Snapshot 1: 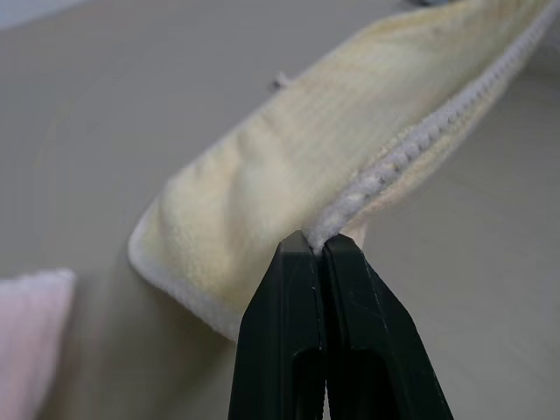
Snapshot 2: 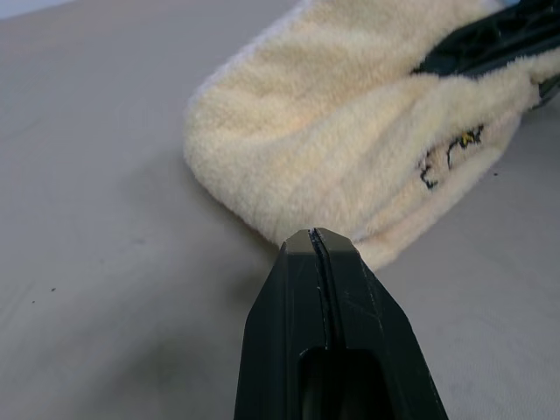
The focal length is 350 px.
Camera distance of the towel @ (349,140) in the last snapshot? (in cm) Its depth is about 12.9 cm.
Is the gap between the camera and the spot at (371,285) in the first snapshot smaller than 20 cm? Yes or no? yes
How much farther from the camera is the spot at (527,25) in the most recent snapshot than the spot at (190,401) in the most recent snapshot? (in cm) The gap is 2.4 cm.
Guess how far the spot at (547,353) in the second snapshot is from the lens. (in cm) Estimated at 12.6 cm.
